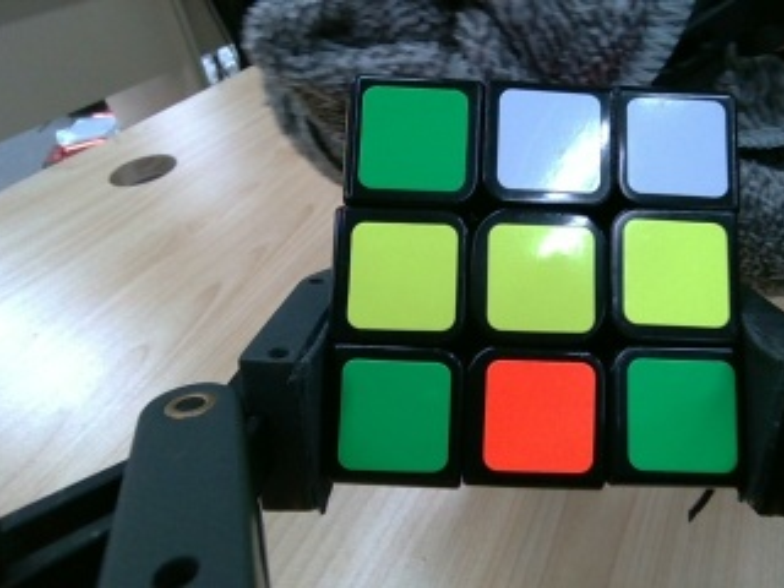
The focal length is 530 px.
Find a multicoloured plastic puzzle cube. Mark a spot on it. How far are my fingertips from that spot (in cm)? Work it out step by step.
Where the fingertips would meet: at (507, 303), depth ≈ 11.2 cm
Multicoloured plastic puzzle cube: at (535, 314), depth ≈ 8.1 cm
Ahead = object depth - fingertip depth = 8.1 - 11.2 = -3.1 cm
Right of the fingertips ≈ 0.2 cm
Down from the fingertips ≈ 0.1 cm
Straight-line distance = sqrt(ahead^2 + right^2 + down^2) = sqrt((-3.1)^2 + 0.2^2 + 0.1^2) = 3.1 cm
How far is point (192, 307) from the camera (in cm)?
28.0
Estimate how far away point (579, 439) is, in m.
0.078
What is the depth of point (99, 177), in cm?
40.4
